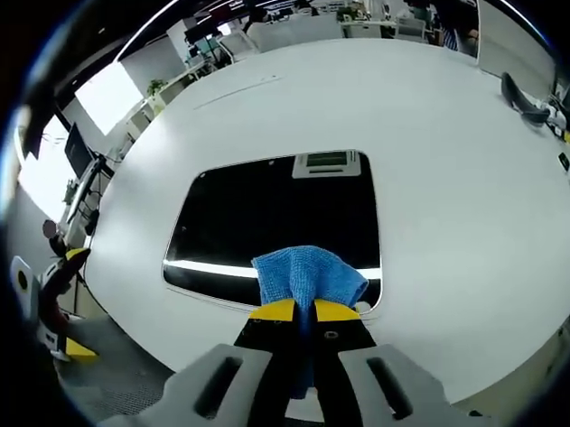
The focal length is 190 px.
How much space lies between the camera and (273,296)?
4.42 inches

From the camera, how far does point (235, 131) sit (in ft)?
0.975

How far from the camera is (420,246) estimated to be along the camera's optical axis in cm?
13.0

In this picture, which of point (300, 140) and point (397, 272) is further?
point (300, 140)

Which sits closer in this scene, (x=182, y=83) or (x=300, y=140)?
(x=300, y=140)

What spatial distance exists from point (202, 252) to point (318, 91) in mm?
329

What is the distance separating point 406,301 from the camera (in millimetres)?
113

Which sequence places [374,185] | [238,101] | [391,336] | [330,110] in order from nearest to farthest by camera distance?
[391,336] → [374,185] → [330,110] → [238,101]

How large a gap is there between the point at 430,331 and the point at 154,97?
15.883 ft

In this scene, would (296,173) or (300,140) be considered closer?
(296,173)

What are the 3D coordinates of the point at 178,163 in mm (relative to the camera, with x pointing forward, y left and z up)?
(307, 200, 92)

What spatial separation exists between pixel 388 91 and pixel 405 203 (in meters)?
0.250

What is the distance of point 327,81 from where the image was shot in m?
0.321

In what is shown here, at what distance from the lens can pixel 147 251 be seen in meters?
0.219

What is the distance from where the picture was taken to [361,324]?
0.248ft

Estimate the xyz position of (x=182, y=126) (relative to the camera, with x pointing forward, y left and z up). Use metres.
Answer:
(0.420, 0.280, 0.233)

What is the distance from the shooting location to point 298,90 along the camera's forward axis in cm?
32.3

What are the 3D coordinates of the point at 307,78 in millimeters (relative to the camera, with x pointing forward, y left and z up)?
(355, -48, 312)

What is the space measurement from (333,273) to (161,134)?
2.035 feet

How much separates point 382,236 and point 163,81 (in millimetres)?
5689

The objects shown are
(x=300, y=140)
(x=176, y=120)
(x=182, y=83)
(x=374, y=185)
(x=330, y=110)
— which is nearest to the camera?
(x=374, y=185)

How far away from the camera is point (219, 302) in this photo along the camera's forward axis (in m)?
0.155

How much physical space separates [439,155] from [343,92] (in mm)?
204
